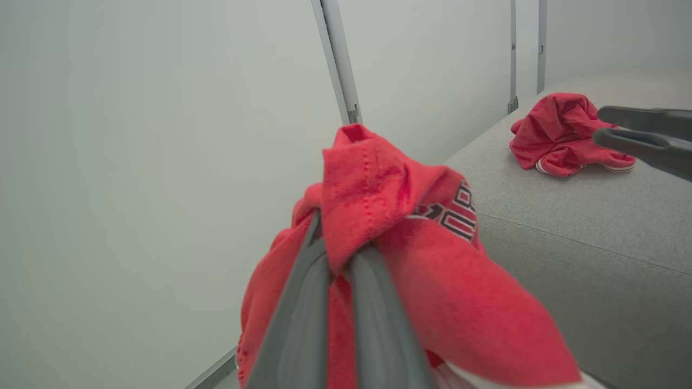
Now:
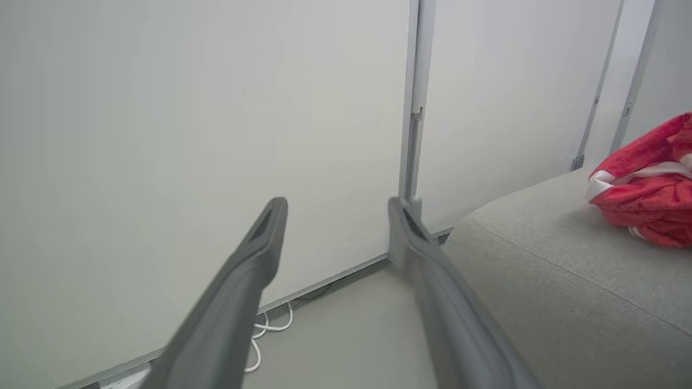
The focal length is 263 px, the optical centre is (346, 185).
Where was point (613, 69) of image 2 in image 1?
[520, 14]
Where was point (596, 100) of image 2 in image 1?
[513, 46]
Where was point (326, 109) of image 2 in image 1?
[268, 132]
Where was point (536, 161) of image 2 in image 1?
[474, 116]
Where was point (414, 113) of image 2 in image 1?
[350, 111]
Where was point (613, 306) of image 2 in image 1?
[527, 231]
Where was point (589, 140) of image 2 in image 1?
[517, 83]
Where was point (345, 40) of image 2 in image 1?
[265, 67]
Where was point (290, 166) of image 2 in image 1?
[252, 191]
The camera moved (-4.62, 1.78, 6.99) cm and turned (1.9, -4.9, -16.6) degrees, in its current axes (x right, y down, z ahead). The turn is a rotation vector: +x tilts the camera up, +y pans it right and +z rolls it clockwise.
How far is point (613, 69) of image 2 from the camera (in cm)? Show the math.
Match in image 1: (520, 14)
Lens distortion: too large to triangulate
Estimated depth: about 112.4 cm
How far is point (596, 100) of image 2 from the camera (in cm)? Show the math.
Match in image 1: (513, 46)
Lens distortion: too large to triangulate
Estimated depth: about 122.9 cm
